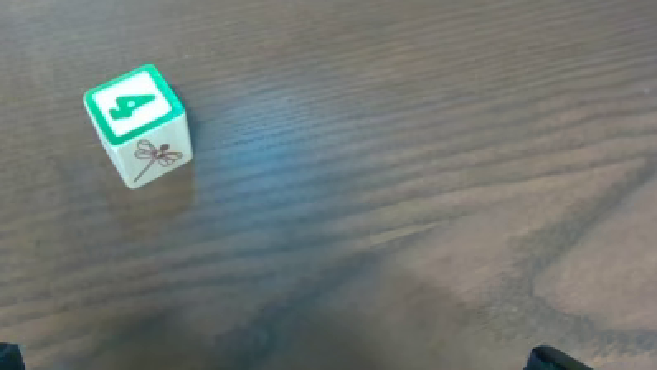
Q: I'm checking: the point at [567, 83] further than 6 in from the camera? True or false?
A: True
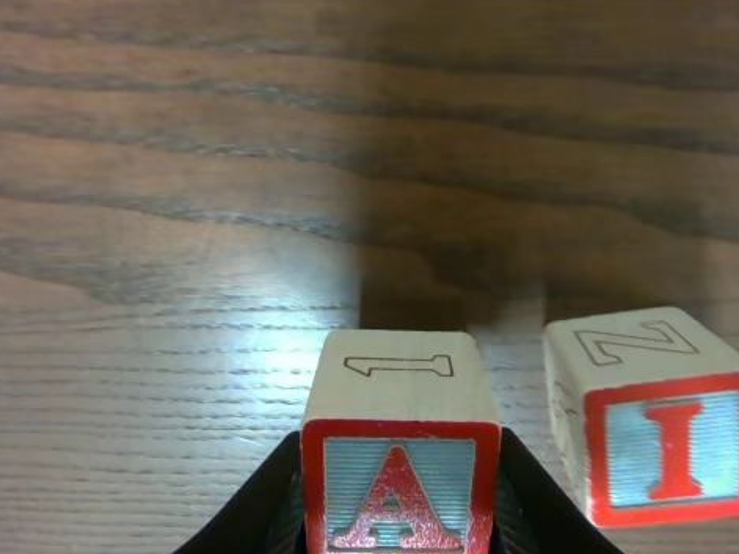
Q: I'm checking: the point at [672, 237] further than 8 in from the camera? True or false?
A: False
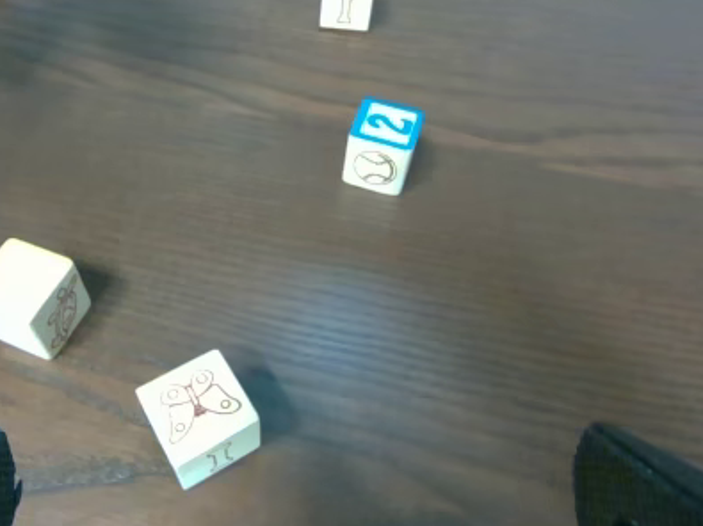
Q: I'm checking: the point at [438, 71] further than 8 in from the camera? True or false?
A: True
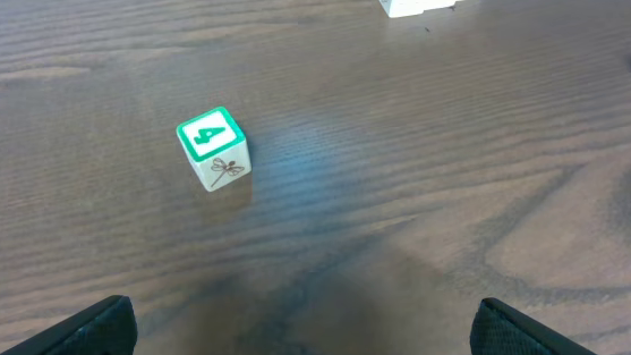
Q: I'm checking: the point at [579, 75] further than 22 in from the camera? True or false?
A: False
